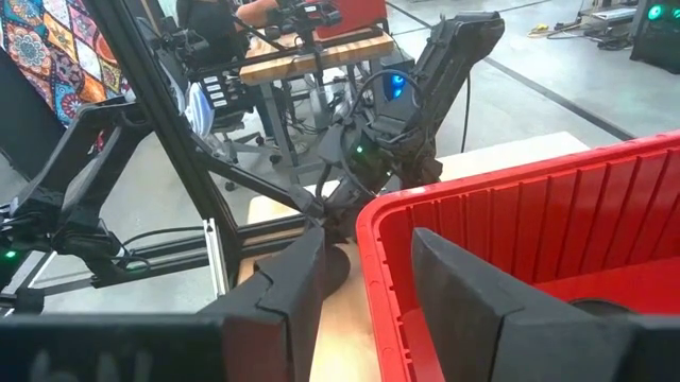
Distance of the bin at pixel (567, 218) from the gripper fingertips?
40.5 cm
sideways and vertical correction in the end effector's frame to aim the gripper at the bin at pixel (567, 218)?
right by 26.5 cm, then down by 12.2 cm
